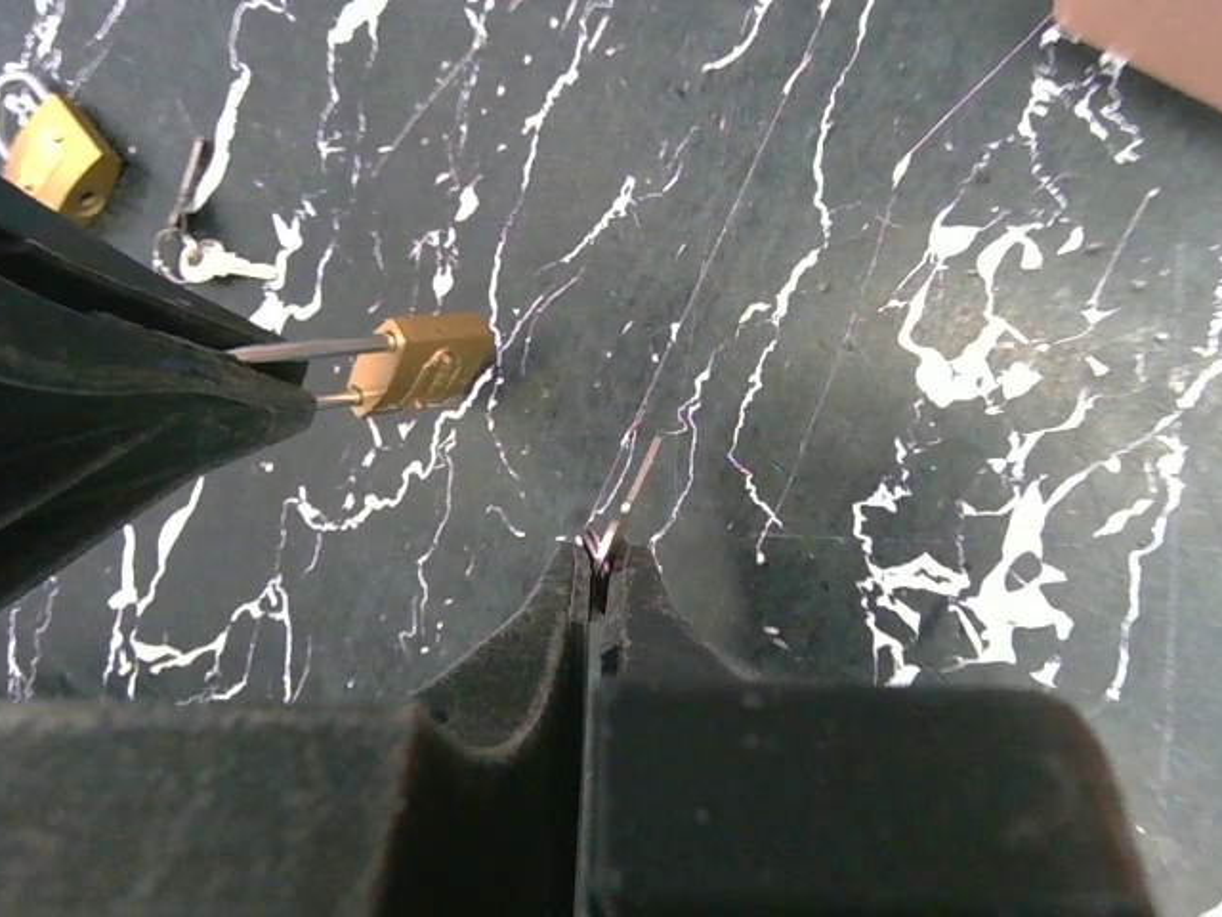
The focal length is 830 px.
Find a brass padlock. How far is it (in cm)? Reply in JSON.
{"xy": [65, 163], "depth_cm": 26.1}
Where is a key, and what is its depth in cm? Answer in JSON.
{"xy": [210, 262], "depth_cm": 25.4}
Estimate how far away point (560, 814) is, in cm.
7.1
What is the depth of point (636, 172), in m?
0.207
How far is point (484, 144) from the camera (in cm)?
22.1
